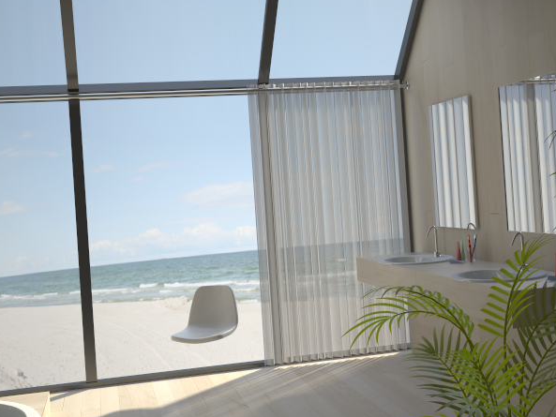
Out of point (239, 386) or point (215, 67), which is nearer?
point (239, 386)

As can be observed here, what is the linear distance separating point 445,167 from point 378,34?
11.0m

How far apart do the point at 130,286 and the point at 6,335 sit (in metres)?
2.39

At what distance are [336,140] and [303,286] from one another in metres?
1.12

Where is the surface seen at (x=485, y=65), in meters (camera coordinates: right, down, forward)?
(1.28, -0.89, 5.06)

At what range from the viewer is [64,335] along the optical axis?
15.9 metres

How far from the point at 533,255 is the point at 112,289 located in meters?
12.4

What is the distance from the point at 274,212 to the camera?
20.3 feet

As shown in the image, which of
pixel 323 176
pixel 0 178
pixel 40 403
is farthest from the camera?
pixel 0 178

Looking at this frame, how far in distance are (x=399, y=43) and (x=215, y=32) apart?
3647 mm

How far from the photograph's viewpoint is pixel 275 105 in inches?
242

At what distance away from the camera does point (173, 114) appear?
1627 centimetres

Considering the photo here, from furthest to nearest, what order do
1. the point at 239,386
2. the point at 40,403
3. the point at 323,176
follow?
the point at 323,176, the point at 239,386, the point at 40,403

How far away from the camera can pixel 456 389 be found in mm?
2713

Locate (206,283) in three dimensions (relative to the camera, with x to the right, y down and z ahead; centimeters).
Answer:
(-139, 146, 1639)

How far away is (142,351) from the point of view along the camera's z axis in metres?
16.2

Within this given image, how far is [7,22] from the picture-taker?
51.0 feet

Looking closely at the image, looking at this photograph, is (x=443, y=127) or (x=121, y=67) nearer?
(x=443, y=127)

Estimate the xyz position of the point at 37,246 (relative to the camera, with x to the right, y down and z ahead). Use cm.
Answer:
(-447, 71, 1575)

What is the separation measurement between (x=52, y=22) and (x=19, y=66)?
104cm

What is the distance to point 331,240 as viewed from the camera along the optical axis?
246 inches

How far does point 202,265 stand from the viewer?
16.4 meters

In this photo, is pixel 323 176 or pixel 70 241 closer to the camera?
pixel 323 176
